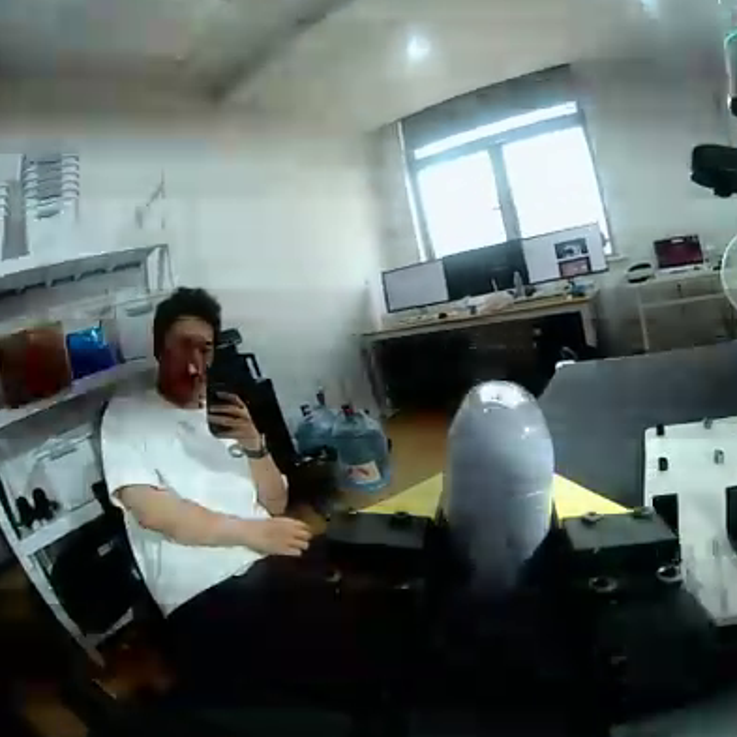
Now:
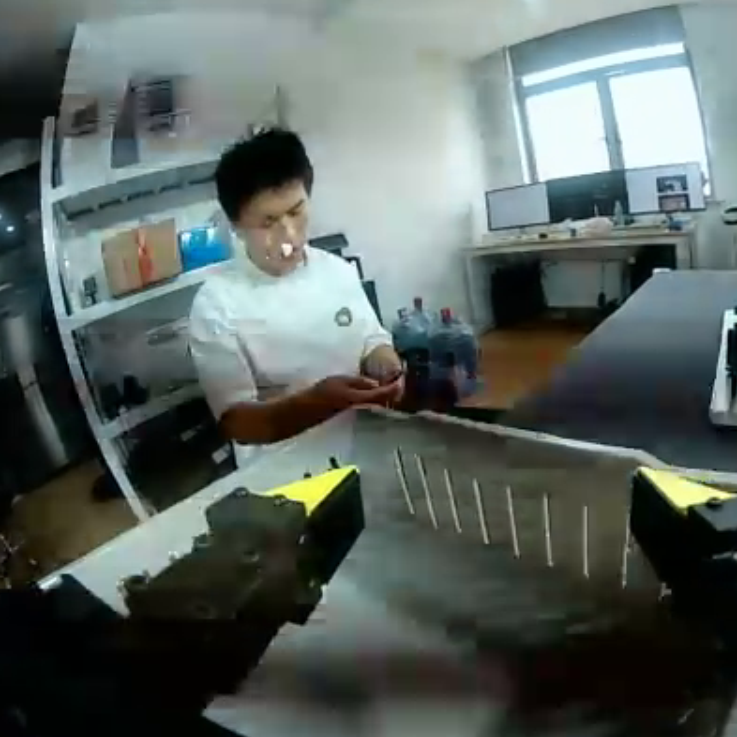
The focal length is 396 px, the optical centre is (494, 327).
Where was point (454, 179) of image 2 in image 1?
[349, 261]
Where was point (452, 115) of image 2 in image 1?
[345, 193]
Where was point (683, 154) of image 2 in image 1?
[581, 216]
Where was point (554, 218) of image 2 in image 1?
[452, 295]
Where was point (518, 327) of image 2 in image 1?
[426, 408]
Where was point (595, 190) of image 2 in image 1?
[493, 262]
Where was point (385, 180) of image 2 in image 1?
[277, 269]
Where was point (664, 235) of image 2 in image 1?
[567, 303]
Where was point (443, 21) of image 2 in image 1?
[335, 94]
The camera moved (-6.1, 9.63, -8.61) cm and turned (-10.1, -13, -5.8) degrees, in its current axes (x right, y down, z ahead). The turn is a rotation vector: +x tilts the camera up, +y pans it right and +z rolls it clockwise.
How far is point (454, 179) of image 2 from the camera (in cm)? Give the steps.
In image 1: (349, 261)
Lens distortion: too large to triangulate
Depth by eye ≈ 302.3 cm
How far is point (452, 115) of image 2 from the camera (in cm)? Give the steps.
In image 1: (345, 193)
Lens distortion: too large to triangulate
Depth by eye ≈ 295.4 cm
